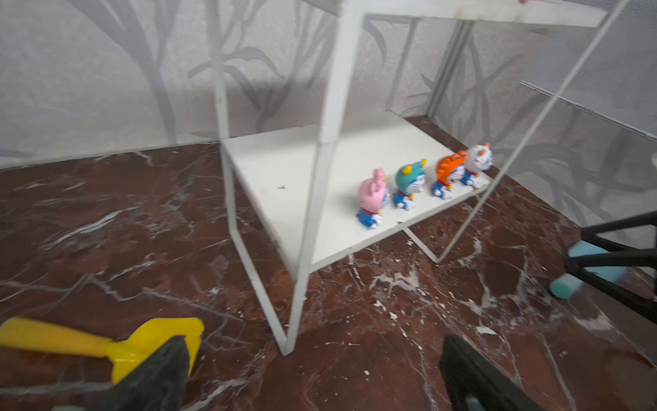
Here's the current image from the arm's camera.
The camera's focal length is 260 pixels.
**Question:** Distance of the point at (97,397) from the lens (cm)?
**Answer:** 25

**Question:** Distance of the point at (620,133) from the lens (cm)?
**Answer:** 57

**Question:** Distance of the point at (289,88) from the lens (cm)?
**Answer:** 65

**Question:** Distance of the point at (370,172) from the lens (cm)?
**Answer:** 32

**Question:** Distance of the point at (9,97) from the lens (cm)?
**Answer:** 41

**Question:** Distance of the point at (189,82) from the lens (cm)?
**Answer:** 53

